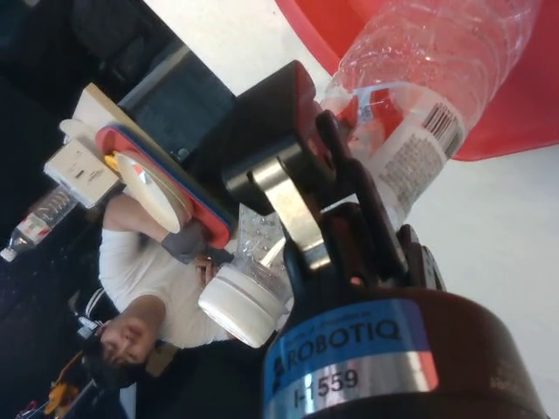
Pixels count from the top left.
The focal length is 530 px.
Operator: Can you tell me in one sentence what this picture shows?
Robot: A robot gripper is close to the camera near clear plastic bottles and a red container, with a person in a white shirt in the background.
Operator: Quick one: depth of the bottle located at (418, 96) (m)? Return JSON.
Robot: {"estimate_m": 0.20}
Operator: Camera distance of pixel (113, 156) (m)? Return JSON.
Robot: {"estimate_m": 1.30}
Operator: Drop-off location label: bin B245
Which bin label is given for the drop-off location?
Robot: Bin B245
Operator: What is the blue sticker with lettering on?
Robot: On the gripper's body
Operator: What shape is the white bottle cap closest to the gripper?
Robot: It is round, like a short cylinder.
